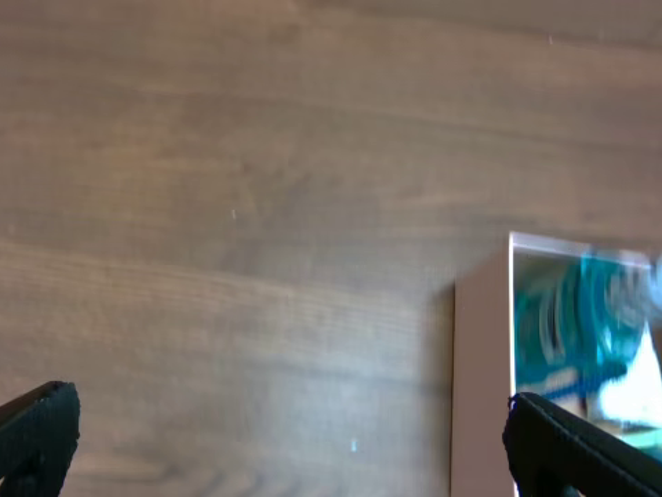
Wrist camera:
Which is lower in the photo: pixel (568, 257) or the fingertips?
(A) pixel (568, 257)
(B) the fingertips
B
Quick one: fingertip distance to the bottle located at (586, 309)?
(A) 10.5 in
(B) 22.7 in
A
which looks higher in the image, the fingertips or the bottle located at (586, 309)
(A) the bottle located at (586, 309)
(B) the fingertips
A
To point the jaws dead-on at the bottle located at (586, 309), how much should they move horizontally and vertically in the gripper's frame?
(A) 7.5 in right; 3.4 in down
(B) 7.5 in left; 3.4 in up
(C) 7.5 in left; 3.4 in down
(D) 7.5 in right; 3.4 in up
A
